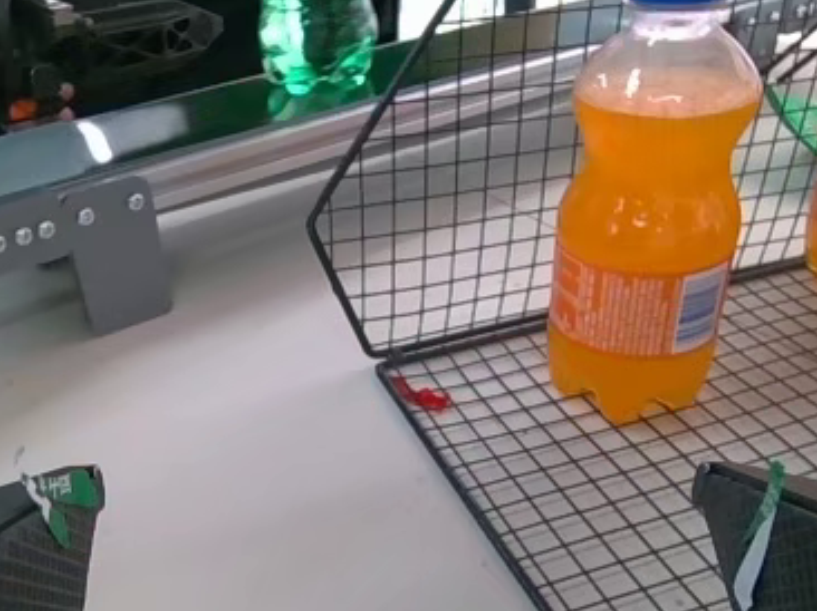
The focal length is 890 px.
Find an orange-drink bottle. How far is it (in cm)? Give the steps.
Pixel: (641, 241)
Edge pixels: (578, 167), (737, 191)
Size in pixels = sqrt((737 - 578)**2 + (191 - 167)**2) = 161 px
True size ~ 5.1 cm
Distance = focal length * true size / size in pixels = 890 * 5.1 / 161 = 28.2 cm
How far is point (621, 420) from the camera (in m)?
0.329
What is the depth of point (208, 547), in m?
0.296
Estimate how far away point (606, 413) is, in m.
0.330
